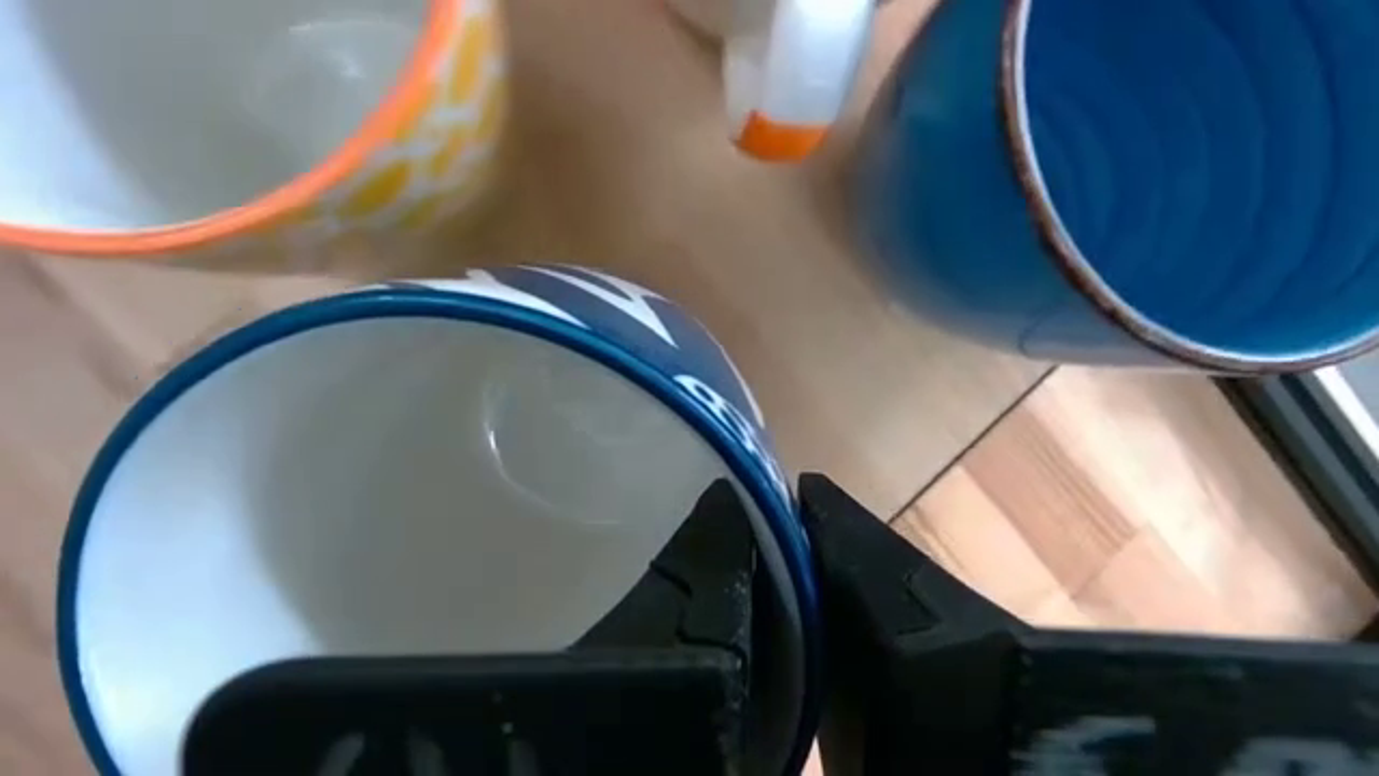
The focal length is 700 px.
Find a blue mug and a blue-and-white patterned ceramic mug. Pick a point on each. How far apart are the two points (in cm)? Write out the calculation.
Blue mug: pixel (1117, 154), depth ~ 17.2 cm
Blue-and-white patterned ceramic mug: pixel (404, 477), depth ~ 13.0 cm
Gap across the image ~ 17.5 cm
Depth gap = 17.2 - 13.0 = 4.2 cm
Distance = sqrt(gap across the image**2 + depth gap**2) = sqrt(17.5**2 + 4.2**2) = 18.0 cm
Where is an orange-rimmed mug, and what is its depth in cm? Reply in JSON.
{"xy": [227, 130], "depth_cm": 17.4}
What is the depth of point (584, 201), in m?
0.19
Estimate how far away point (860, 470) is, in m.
0.20
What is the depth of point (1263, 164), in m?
0.14
